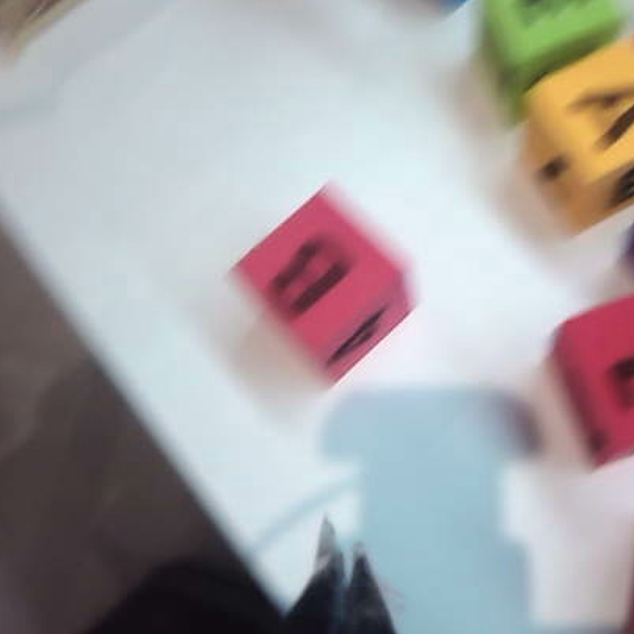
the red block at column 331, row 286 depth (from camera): 0.28 m
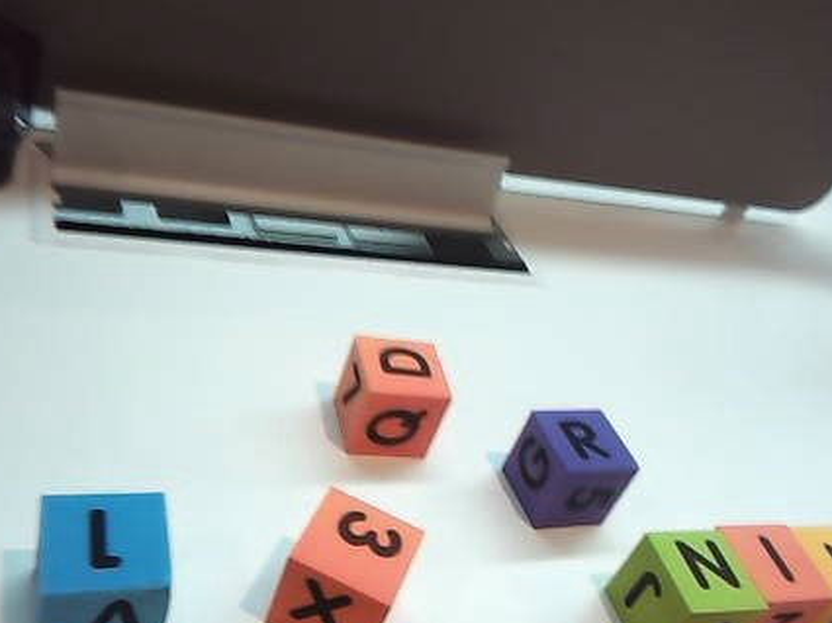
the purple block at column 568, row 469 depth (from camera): 0.49 m
